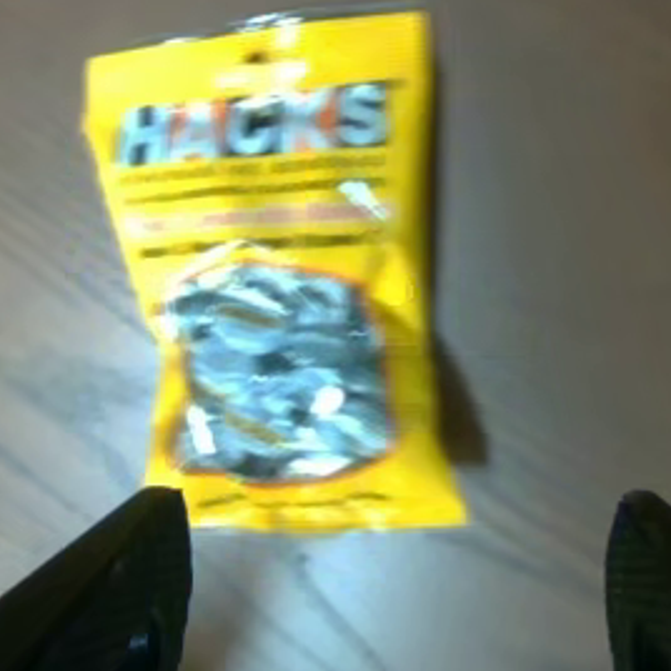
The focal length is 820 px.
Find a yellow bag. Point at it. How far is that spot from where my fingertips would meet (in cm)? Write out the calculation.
Where the fingertips would meet: pixel (384, 532), depth ≈ 9.5 cm
Yellow bag: pixel (254, 121), depth ≈ 25.1 cm
Ahead = object depth - fingertip depth = 25.1 - 9.5 = 15.6 cm
Right of the fingertips ≈ -4.2 cm
Down from the fingertips ≈ -7.2 cm
Straight-line distance = √(ahead² + right² + down²) = √(15.6² + (-4.2)² + (-7.2)²) = 17.7 cm
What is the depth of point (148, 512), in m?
0.085
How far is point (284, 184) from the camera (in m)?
0.247
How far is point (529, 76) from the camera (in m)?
0.248
